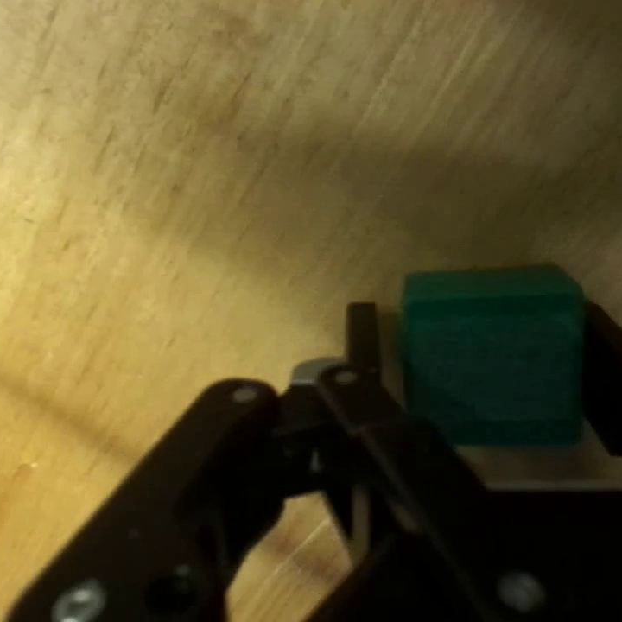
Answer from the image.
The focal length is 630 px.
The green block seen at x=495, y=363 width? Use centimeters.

Around 4.1 centimeters.

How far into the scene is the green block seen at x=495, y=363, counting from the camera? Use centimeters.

Around 14.7 centimeters.

